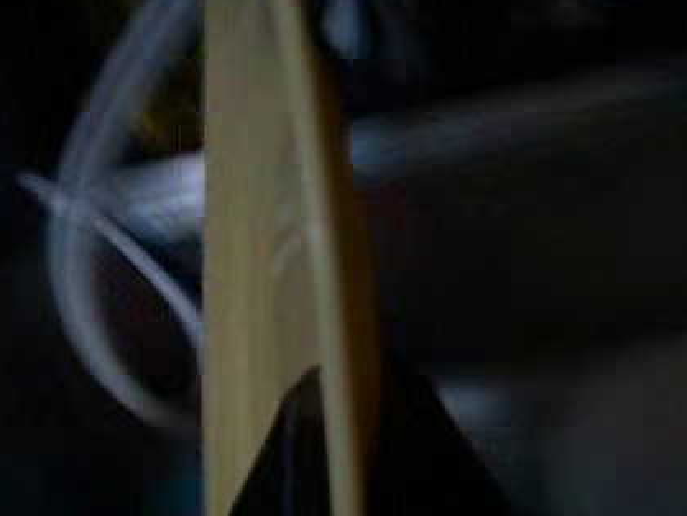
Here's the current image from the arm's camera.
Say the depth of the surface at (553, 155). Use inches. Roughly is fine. The depth is 15 in.
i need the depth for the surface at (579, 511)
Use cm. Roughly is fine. The camera is 38 cm from the surface at (579, 511).
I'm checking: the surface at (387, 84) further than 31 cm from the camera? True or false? true
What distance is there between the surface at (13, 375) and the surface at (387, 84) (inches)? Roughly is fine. About 11 in, straight-line.
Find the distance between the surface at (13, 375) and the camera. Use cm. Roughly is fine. Around 37 cm.
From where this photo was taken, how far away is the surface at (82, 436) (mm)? About 407 mm.
